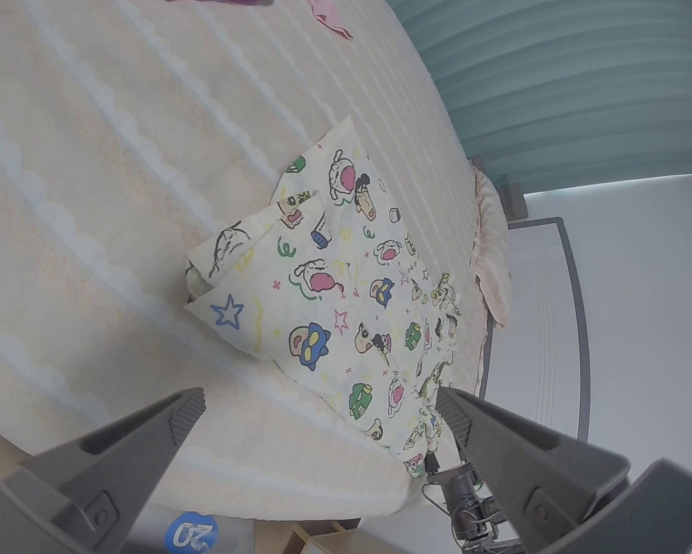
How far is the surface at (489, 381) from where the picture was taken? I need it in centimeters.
94.2

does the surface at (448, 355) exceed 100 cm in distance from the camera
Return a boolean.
false

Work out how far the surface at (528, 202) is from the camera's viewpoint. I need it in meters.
1.427

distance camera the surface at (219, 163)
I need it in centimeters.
17.4

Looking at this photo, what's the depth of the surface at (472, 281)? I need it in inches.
32.5

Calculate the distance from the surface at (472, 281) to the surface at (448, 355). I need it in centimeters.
37.7

